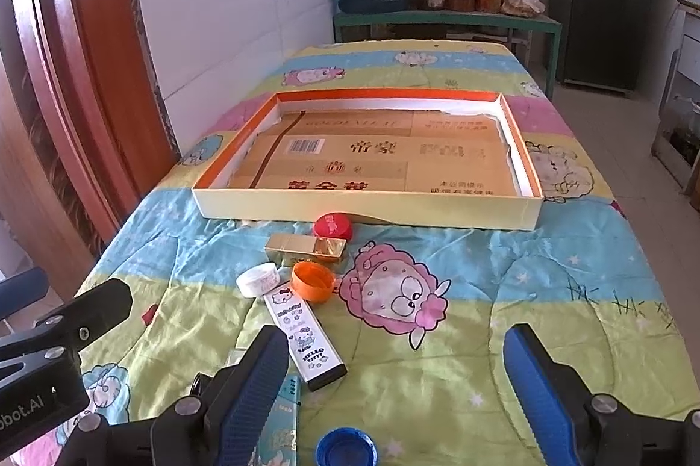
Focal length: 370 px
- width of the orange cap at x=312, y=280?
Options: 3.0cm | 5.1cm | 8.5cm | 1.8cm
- 3.0cm
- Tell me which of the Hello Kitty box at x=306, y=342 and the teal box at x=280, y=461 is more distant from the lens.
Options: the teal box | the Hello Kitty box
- the Hello Kitty box
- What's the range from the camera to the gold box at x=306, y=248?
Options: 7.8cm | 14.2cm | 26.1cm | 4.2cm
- 26.1cm
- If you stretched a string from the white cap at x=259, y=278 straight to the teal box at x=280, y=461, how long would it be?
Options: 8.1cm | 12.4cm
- 12.4cm
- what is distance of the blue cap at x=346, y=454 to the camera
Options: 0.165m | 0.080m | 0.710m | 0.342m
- 0.165m
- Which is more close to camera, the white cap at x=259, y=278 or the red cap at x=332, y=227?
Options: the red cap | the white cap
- the white cap
